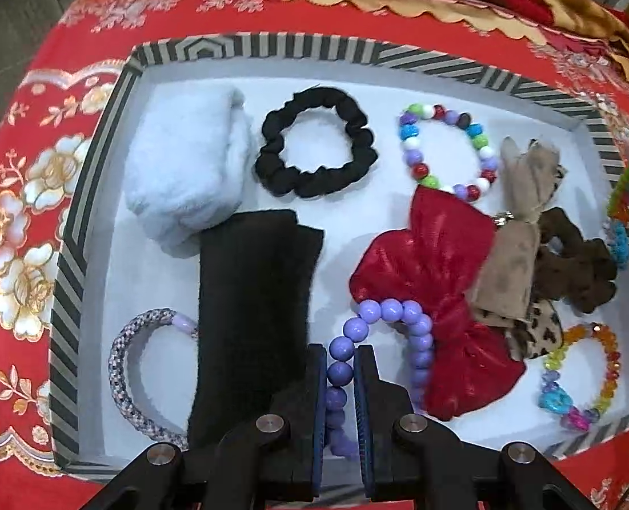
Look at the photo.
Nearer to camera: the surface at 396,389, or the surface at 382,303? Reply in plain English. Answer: Closer: the surface at 396,389
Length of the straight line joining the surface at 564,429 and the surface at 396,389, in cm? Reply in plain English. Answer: ~14.3 cm
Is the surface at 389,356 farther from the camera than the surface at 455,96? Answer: No
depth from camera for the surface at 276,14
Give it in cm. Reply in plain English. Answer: Somewhere near 23.6 cm.
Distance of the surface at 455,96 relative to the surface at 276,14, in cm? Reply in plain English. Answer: The distance is about 15.5 cm.
